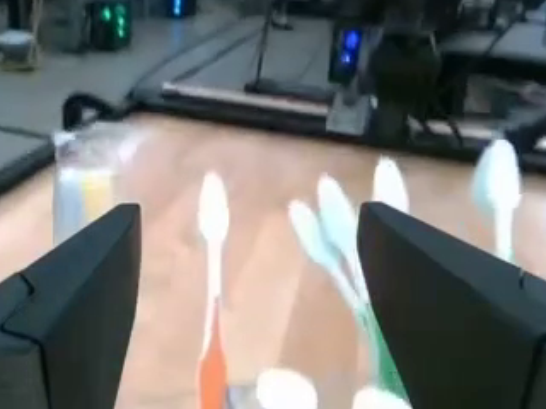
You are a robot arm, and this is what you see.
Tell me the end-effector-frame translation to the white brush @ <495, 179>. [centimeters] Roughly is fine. 12 to the right, 5 down, 12 forward
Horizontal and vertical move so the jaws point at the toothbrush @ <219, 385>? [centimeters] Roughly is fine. 0 to the left, 12 down
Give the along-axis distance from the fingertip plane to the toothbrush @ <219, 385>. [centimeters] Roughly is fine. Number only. 8
